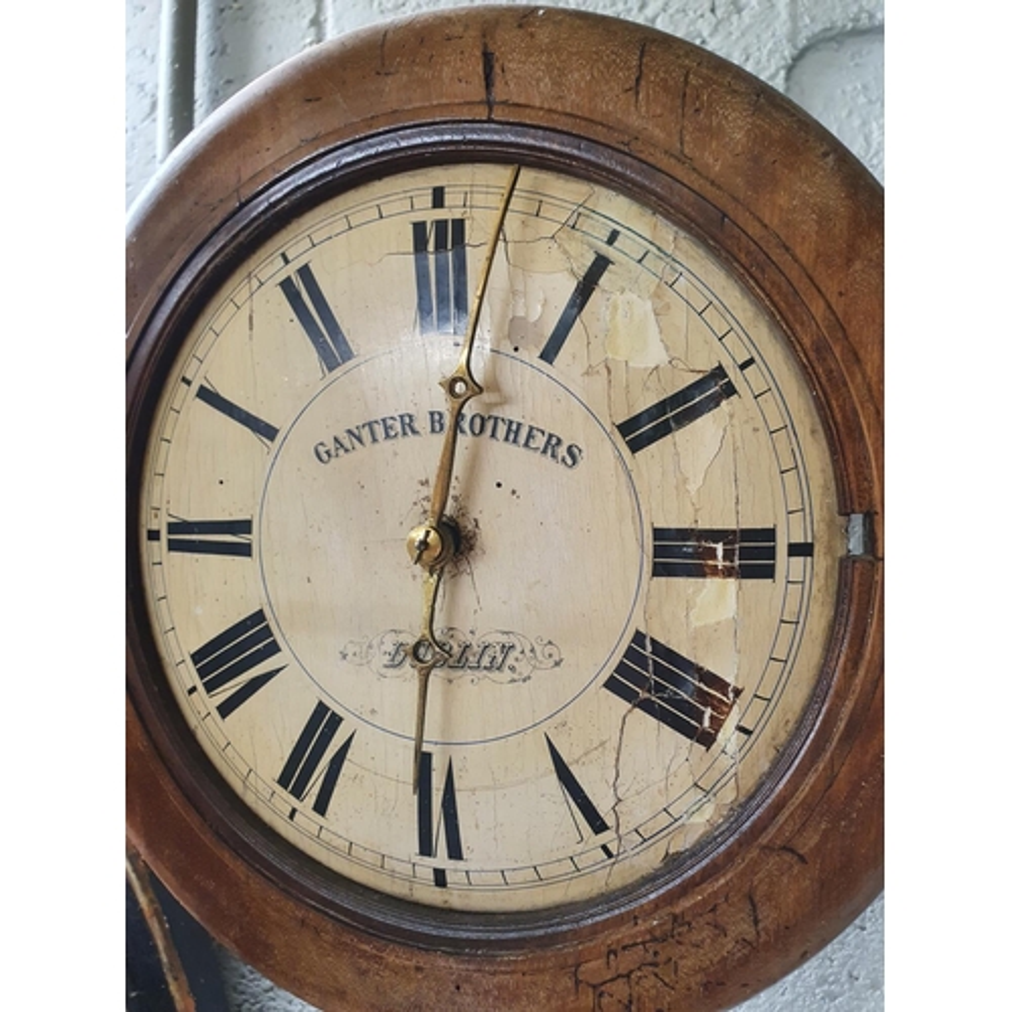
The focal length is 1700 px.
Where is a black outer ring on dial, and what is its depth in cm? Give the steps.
Pixel: (138, 622)
Opposite edges: (387, 136), (417, 944)
Size in the image = sqrt((417 - 387)^2 + (944 - 136)^2) = 809 px
True size ≈ 33.1 cm
Depth = focal length * true size / size in the image = 1700 * 33.1 / 809 = 69.6 cm
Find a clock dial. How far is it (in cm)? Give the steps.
Pixel: (547, 565)
Opposite edges: (413, 171), (565, 899)
Size in the image = sqrt((565 - 413)^2 + (899 - 171)^2) = 744 px
True size ≈ 29.9 cm
Depth = focal length * true size / size in the image = 1700 * 29.9 / 744 = 68.3 cm
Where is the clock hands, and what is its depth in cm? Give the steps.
Pixel: (444, 531)
Opposite edges: (413, 780), (517, 166)
Size in the image = sqrt((517 - 413)^2 + (780 - 166)^2) = 623 px
True size ≈ 24.6 cm
Depth = focal length * true size / size in the image = 1700 * 24.6 / 623 = 67.1 cm
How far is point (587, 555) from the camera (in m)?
0.670
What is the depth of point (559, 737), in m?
0.678
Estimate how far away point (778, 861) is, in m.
0.646
